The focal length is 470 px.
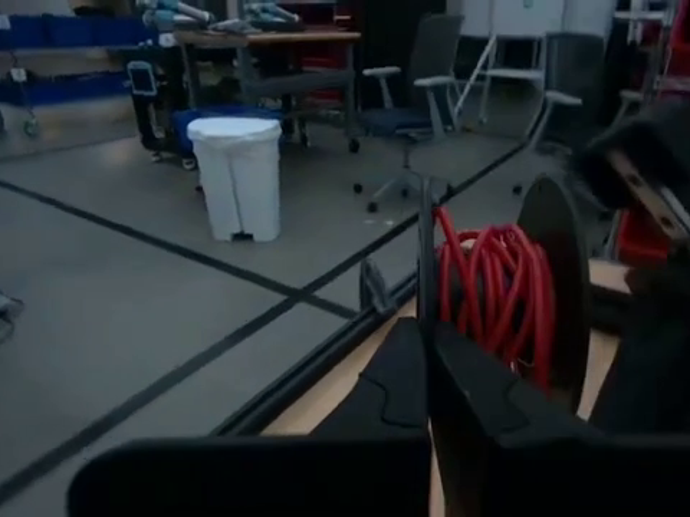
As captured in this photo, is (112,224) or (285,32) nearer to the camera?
(112,224)

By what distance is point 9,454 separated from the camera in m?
1.379

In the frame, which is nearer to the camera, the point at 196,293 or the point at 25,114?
the point at 196,293

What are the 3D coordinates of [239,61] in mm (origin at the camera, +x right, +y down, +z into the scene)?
(-692, -1310, 3157)

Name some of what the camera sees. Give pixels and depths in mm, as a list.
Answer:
- small black spool [502,293]: 125 mm

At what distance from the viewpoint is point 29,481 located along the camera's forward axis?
1293 mm

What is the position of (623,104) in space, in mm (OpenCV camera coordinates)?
(1711, -953, 2704)

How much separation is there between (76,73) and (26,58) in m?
0.403

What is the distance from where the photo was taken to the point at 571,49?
2866 millimetres

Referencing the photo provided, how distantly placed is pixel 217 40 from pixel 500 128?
8.913 feet

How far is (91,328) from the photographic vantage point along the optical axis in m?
1.916

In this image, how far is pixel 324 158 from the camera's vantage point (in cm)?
397.6

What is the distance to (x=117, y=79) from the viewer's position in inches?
201.39

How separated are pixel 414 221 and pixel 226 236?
1074 millimetres

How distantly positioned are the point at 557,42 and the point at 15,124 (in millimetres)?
4954

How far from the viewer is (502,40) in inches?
172.14

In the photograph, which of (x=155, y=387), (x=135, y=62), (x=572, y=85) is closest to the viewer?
(x=155, y=387)

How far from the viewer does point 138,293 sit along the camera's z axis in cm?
213.7
